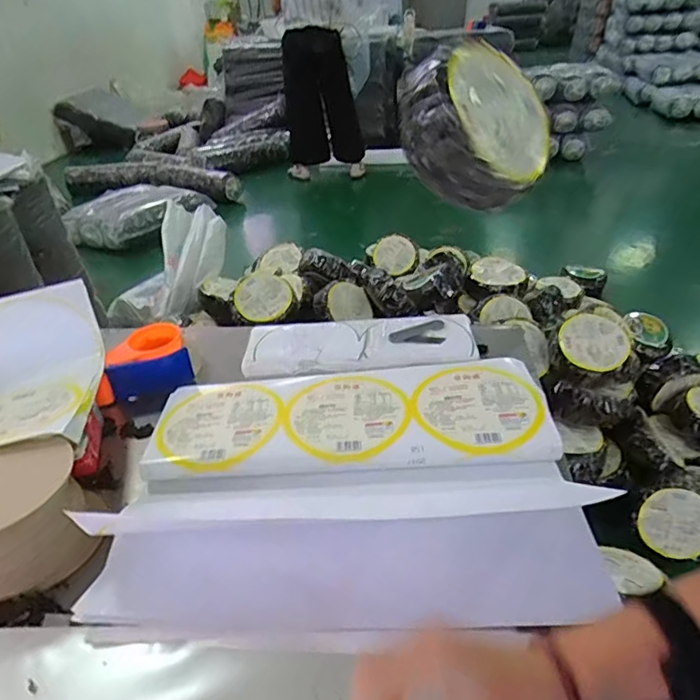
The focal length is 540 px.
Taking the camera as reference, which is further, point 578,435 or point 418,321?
point 578,435

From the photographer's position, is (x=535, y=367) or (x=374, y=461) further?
(x=535, y=367)

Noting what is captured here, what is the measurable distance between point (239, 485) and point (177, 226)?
177.5 cm

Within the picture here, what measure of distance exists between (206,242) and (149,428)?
157.9cm

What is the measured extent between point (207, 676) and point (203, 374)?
479 millimetres

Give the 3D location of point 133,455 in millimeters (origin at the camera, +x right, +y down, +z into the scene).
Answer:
(-273, 133, 684)

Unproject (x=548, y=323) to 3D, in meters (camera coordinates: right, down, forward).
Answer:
(0.561, -0.076, 1.537)

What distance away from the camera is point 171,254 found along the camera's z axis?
2.14m

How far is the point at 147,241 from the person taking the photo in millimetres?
2710

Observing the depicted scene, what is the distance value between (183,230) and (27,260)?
35.91 inches

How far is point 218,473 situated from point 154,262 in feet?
7.81

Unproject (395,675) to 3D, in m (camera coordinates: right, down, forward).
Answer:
(0.027, 0.189, 0.315)

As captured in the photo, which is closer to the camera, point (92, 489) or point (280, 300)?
point (92, 489)

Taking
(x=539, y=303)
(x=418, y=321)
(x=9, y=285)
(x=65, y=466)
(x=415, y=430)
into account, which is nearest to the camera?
(x=65, y=466)

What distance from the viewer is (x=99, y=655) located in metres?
0.47

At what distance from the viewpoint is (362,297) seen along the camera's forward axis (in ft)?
4.91

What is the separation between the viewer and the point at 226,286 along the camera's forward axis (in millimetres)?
1612

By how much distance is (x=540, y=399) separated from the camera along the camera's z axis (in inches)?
26.07

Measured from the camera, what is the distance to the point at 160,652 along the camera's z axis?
46.8 centimetres

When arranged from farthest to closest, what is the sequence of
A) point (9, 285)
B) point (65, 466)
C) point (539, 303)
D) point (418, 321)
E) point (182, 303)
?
point (182, 303) → point (539, 303) → point (9, 285) → point (418, 321) → point (65, 466)

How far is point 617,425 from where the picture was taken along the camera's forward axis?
4.161ft

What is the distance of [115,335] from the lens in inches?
37.17

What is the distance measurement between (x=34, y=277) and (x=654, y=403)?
5.425 feet
